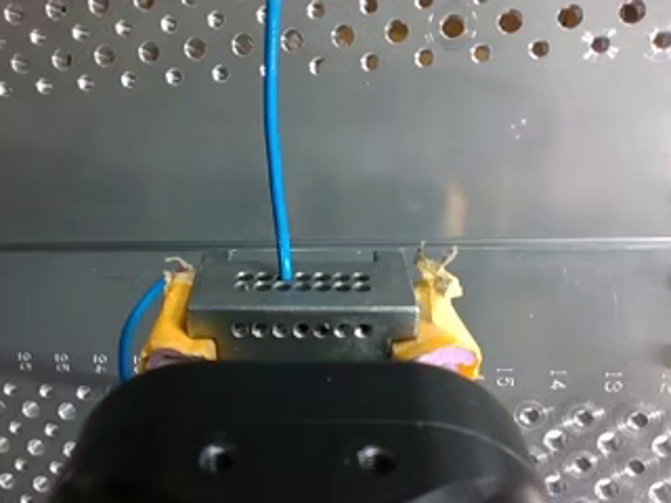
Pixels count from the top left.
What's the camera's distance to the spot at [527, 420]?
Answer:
Around 0.277 m.
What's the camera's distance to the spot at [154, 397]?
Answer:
Around 0.083 m.
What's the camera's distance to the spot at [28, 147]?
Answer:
Around 0.292 m.
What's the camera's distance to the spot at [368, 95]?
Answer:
Around 0.264 m.
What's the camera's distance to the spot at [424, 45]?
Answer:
Around 0.252 m.
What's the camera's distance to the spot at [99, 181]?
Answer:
Around 0.288 m.
